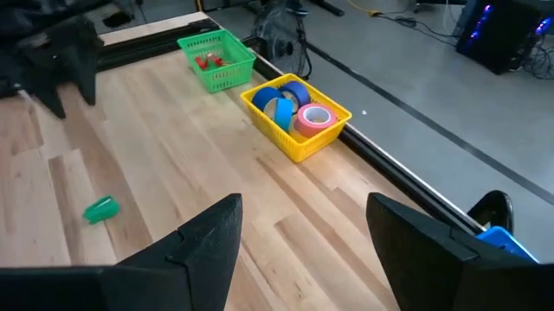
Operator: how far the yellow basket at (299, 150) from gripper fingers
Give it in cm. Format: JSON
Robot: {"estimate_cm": 29.7}
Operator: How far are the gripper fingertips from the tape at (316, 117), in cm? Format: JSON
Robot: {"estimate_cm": 35.7}
